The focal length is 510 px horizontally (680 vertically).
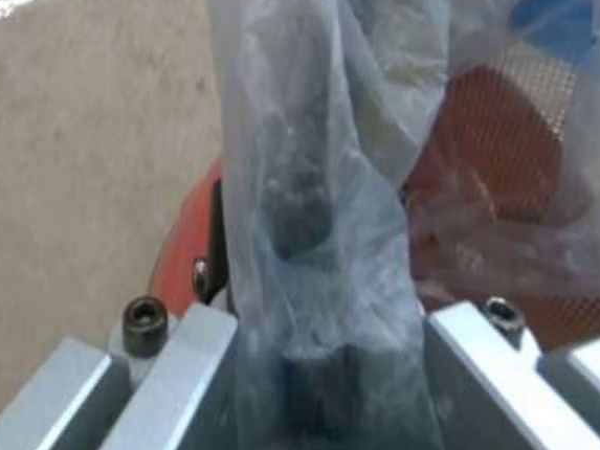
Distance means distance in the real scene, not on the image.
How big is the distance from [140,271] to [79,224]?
0.06m

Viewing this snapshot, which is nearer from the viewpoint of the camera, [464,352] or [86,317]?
[464,352]

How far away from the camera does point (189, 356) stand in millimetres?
81

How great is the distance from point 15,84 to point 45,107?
0.03m

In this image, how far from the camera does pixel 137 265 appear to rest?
16.66 inches

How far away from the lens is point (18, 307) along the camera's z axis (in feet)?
1.23

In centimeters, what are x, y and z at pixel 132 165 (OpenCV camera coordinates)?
(-14.8, -3.9, 44.3)

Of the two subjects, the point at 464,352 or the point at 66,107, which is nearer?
the point at 464,352

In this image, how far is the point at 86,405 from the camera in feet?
0.24

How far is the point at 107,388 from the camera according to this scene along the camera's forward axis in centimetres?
8.0

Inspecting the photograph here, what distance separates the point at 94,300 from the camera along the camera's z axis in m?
0.40

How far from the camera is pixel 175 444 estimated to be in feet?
0.22

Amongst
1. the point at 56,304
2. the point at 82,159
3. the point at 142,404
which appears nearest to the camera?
the point at 142,404

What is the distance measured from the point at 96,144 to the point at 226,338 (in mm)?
390

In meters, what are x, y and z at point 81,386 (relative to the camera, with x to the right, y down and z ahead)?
(-0.032, 0.018, 0.074)

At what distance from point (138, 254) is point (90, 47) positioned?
0.16 metres

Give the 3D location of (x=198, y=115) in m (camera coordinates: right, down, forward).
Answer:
(-0.097, -0.079, 0.485)

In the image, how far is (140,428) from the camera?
0.226 feet

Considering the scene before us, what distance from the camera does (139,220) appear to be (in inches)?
17.05

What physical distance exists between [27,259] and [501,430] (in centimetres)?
39.0

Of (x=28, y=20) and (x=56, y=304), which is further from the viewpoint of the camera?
(x=28, y=20)

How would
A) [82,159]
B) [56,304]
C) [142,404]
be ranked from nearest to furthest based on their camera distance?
[142,404], [56,304], [82,159]

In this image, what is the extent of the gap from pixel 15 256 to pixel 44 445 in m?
0.37
